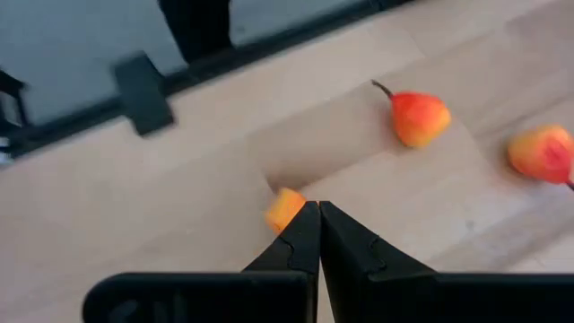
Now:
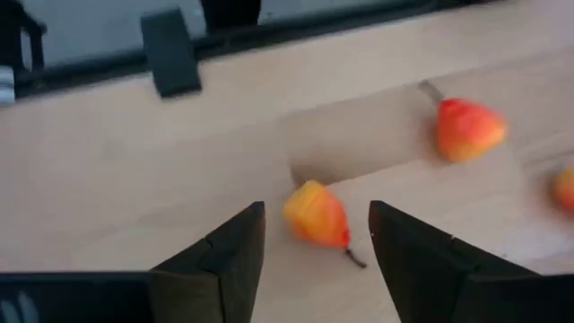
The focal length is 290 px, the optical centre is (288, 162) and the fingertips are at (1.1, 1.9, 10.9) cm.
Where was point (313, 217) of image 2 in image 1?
[288, 220]
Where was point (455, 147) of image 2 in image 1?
[410, 135]
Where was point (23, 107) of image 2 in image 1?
[17, 166]
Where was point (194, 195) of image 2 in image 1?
[183, 219]
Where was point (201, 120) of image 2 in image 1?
[179, 150]
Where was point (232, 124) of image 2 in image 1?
[208, 148]
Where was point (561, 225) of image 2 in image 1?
[522, 187]
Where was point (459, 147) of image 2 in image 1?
[414, 134]
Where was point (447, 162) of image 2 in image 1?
[407, 148]
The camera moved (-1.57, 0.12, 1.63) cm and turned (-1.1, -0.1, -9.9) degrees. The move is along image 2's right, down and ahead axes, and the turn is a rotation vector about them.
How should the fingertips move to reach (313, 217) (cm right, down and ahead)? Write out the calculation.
Same point in image 1: (288, 220)
Lens distortion: small
Corrected for the turn = (288, 220) rotated by (1.1, 0.1, 9.9) degrees = (279, 213)
Parallax in x = 279 - 313 = -34 px
Pixels from centre = 279 - 288 = -9 px
Depth = (focal length * move right - pixels from centre * move ahead) / parallax = (290 * (-1.57) - (-9) * 1.63) / (-34) = (-455.3 - (-14.67)) / (-34) = -440.63 / (-34) = 13.0 cm
Right of the camera = (x - centre x) * depth / focal length = (313 - 288) * 13.0 / 290 = 1.1 cm
Down from the camera = (y - centre y) * depth / focal length = (217 - 162) * 13.0 / 290 = 2.5 cm
From the fingertips = (right, down, depth) - fingertips = (1.1, 2.5, 13.0) - (1.1, 1.9, 10.9) = (0.0, 0.6, 2.1) cm
Would the fingertips close on that exact spot? no
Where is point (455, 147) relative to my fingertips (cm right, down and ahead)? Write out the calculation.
Same point in image 1: (410, 135)
Lens distortion: small
Corrected for the turn = (410, 135) rotated by (1.1, 0.1, 9.9) degrees = (414, 151)
Parallax in x = 414 - 455 = -41 px
Pixels from centre = 414 - 288 = 126 px
Depth = (focal length * move right - pixels from centre * move ahead) / parallax = (290 * (-1.57) - 126 * 1.63) / (-41) = (-455.3 - 205.38) / (-41) = -660.68 / (-41) = 16.1 cm
Right of the camera = (x - centre x) * depth / focal length = (455 - 288) * 16.1 / 290 = 9.3 cm
Down from the camera = (y - centre y) * depth / focal length = (147 - 162) * 16.1 / 290 = -0.8 cm
From the fingertips = (right, down, depth) - fingertips = (9.3, -0.8, 16.1) - (1.1, 1.9, 10.9) = (8.2, -2.7, 5.2) cm
Would the fingertips close on that exact spot? no
